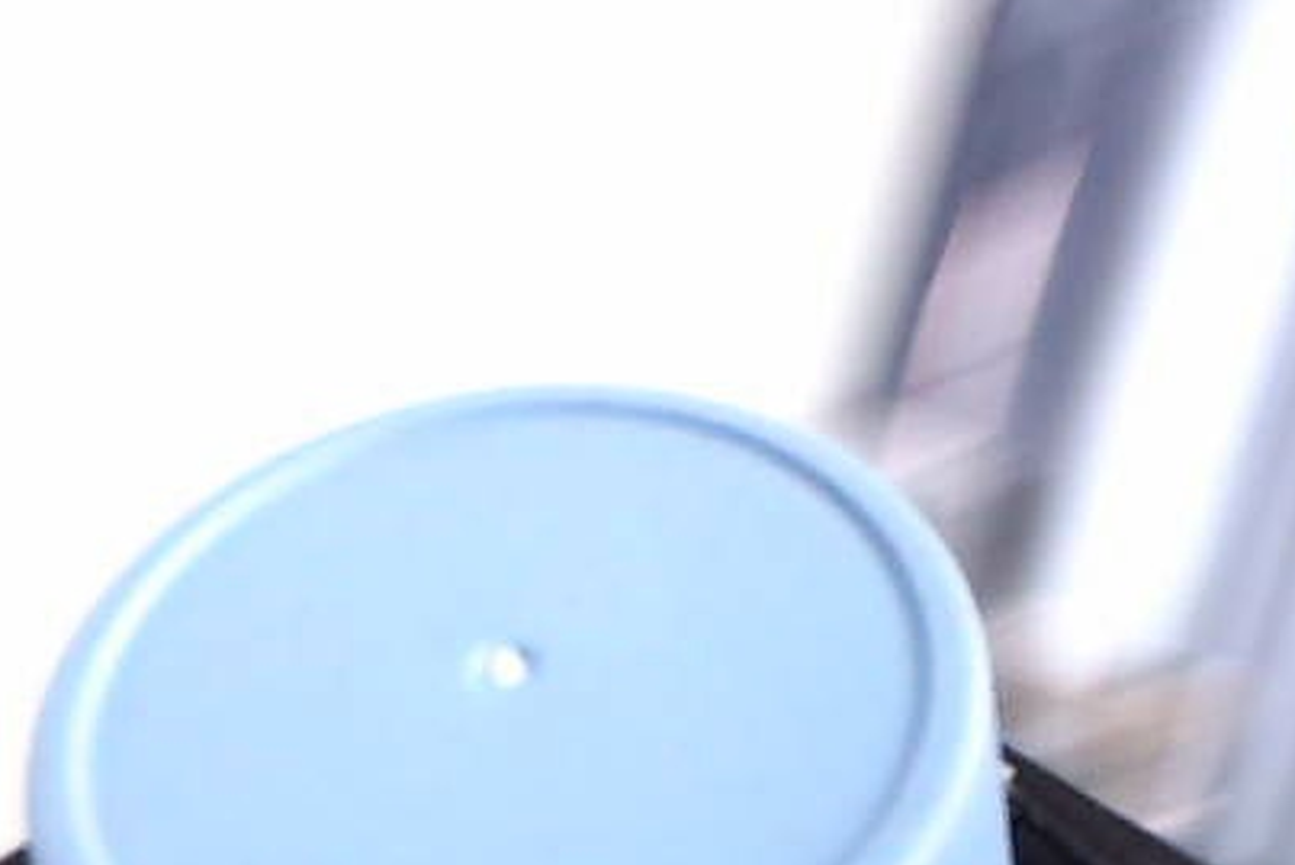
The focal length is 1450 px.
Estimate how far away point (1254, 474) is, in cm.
128.4
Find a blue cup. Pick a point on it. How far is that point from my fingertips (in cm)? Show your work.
Where the fingertips would meet: at (582, 782), depth ≈ 13.3 cm
Blue cup: at (512, 811), depth ≈ 8.3 cm
Forward = object depth − fingertip depth = 8.3 − 13.3 = -5.0 cm
Right of the fingertips ≈ -0.4 cm
Down from the fingertips ≈ -0.8 cm
Straight-line distance = √(forward² + right² + down²) = √((-5.0)² + (-0.4)² + (-0.8)²) = 5.1 cm
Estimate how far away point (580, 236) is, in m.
1.054
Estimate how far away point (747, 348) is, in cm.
124.7
